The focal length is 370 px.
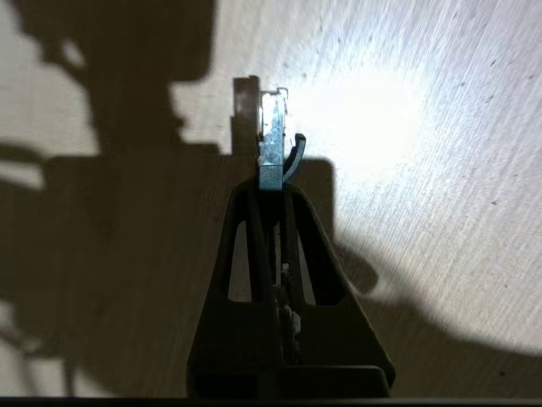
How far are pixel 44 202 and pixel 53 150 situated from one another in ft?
0.08

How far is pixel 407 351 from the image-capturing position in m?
0.18

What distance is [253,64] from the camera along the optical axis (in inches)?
5.45

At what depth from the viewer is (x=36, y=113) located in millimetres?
140

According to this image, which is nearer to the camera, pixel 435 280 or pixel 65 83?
pixel 65 83

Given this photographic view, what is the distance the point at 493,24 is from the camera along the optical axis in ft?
0.45

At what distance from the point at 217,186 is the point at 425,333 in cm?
11.9

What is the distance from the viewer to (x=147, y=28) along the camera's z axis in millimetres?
133

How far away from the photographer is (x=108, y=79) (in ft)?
0.45

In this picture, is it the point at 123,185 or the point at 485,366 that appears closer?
the point at 123,185

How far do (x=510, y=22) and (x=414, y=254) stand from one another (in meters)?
0.09

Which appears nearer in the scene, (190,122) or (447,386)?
(190,122)

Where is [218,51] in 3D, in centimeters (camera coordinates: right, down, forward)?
(-2.0, -5.7, 13.6)

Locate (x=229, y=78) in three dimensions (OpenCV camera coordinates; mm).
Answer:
(-16, -48, 139)

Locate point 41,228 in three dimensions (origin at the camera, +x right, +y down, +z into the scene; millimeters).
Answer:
(-104, 11, 156)

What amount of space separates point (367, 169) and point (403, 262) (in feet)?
0.15

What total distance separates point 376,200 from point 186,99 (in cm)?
8.7

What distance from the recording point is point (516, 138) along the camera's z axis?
0.15m

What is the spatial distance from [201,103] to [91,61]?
4.5 centimetres

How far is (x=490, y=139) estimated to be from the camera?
0.15 m

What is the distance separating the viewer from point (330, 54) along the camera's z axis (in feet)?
0.46
